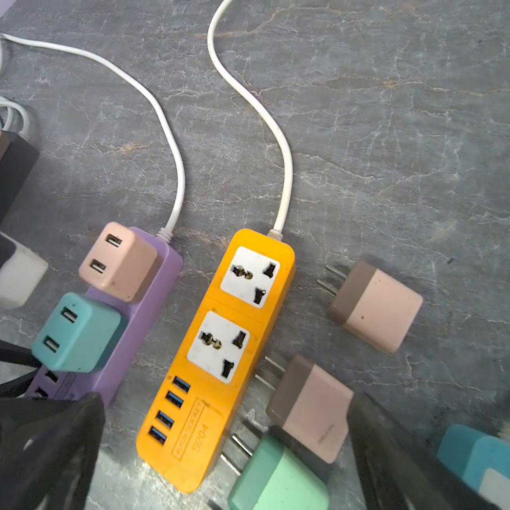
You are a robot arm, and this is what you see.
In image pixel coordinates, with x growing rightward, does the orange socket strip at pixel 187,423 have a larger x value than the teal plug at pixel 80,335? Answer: yes
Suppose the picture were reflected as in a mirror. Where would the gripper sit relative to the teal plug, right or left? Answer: left
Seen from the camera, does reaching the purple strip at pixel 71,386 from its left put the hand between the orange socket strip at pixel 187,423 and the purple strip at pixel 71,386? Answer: no
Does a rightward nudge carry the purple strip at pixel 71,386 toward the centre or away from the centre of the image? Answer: toward the centre
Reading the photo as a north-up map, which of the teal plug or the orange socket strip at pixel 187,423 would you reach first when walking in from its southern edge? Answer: the orange socket strip
